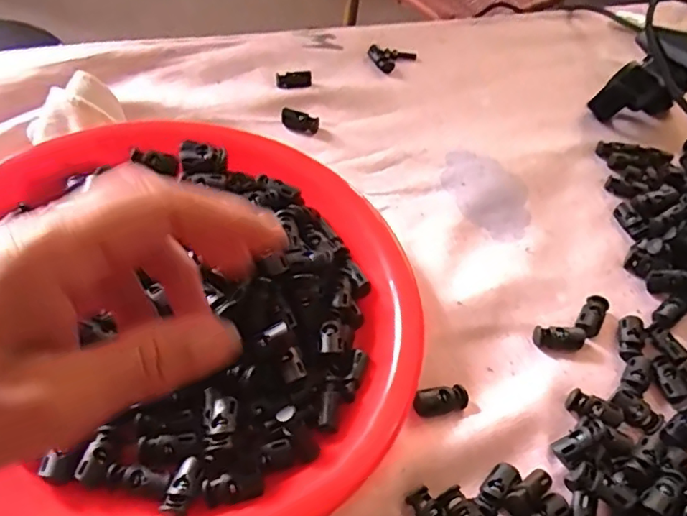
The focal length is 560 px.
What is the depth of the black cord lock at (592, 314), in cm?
33.2
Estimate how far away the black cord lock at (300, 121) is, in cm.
41.4
